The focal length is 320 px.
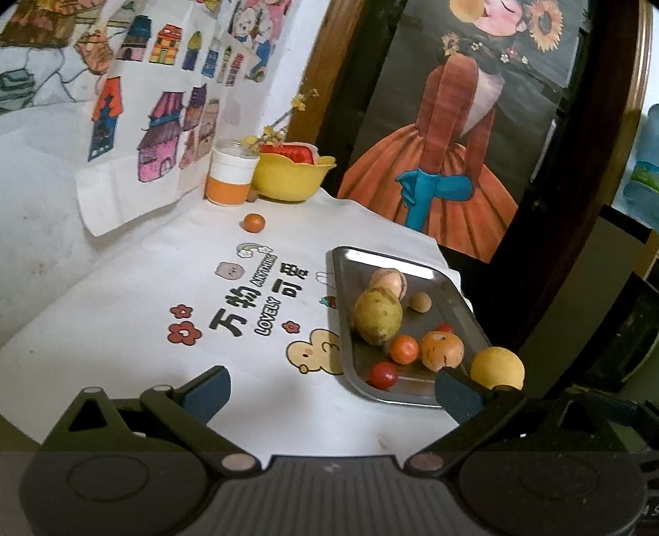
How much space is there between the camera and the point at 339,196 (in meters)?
1.020

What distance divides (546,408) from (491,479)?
0.044 m

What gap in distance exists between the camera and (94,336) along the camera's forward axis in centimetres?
20.5

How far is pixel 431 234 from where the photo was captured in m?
1.036

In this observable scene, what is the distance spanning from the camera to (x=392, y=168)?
0.957 metres

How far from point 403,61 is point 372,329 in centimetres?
86.9

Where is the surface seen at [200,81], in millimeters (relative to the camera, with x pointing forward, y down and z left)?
(338, -242, 164)

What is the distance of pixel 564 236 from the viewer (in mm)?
825

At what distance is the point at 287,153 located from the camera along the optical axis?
0.605 metres

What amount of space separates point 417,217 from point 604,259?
61.4 cm

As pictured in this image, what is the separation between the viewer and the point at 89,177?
9.01 inches

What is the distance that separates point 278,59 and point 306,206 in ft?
1.223

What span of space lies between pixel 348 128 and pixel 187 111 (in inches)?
26.03

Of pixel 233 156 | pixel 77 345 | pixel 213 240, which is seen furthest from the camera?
pixel 233 156

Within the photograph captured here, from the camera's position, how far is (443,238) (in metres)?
1.039

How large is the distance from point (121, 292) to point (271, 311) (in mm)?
154

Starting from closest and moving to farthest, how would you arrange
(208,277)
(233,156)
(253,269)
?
(208,277) < (253,269) < (233,156)

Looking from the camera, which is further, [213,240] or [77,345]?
[213,240]

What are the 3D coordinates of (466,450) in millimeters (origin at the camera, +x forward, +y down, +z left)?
(59, 40, -31)

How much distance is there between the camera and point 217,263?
0.369m

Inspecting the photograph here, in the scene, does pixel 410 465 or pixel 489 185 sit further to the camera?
pixel 489 185

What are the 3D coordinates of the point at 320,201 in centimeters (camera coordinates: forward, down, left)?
(71.8, -15.0, 2.1)

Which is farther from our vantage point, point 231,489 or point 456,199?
point 456,199
